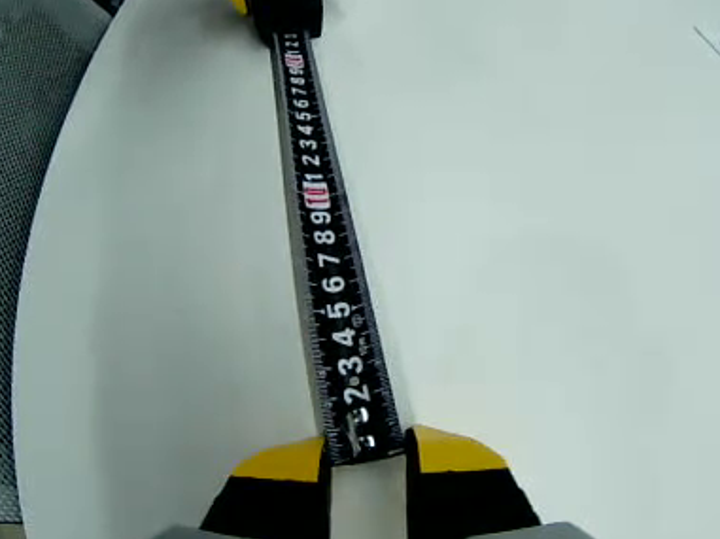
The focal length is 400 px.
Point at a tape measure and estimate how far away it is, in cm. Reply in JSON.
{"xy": [358, 413], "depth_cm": 12.0}
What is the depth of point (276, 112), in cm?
19.9
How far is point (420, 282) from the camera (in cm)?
15.4
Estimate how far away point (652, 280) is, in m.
0.15
